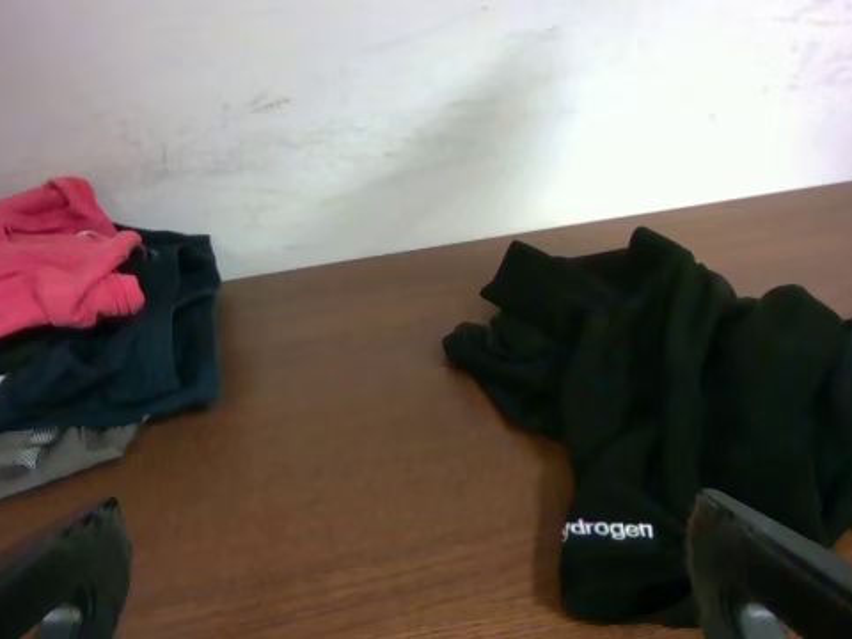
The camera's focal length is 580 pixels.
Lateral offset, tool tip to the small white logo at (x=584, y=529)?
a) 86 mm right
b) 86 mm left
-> a)
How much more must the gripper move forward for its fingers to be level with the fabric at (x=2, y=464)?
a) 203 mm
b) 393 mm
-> a)
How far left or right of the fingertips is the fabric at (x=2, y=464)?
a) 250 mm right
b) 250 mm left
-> b)
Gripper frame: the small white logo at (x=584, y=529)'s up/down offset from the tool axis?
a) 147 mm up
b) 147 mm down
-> b)
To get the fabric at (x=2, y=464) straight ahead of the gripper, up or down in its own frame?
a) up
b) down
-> b)
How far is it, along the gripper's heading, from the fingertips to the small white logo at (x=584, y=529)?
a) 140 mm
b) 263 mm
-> a)
